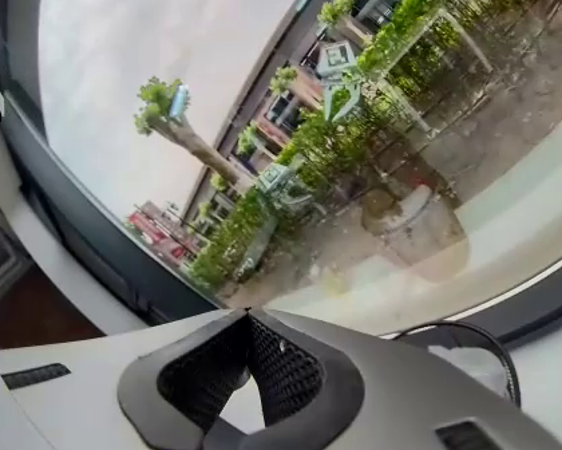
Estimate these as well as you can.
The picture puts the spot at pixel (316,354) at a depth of 2.7 inches.
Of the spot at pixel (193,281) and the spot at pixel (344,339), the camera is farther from the spot at pixel (193,281).
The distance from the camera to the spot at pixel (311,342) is 3.1 inches.
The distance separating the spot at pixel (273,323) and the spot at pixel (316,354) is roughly 1.2 inches.
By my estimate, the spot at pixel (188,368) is 2.5 inches from the camera.
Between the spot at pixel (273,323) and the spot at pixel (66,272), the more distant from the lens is the spot at pixel (66,272).
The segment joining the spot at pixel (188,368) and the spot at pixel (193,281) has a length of 23.3 inches.
